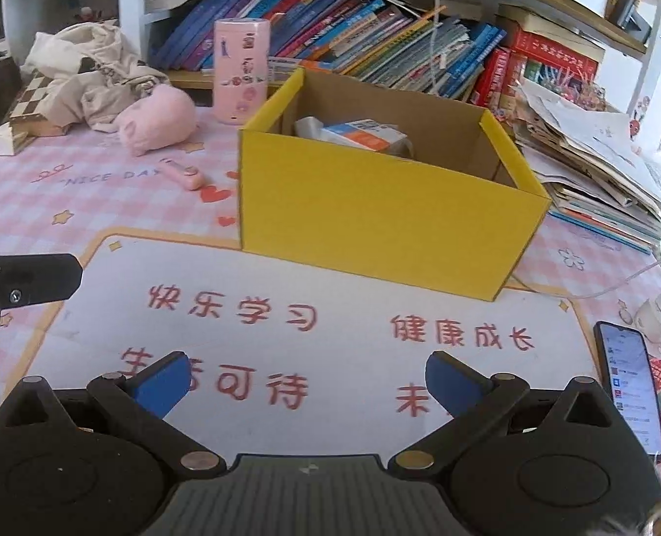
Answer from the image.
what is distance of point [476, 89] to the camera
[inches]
About 23.6 in
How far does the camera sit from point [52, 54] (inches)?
About 14.8 in
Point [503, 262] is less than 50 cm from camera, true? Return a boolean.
True
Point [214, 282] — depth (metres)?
About 0.289 m
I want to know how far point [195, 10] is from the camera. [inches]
About 20.1 in
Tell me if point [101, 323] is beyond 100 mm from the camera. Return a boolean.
True
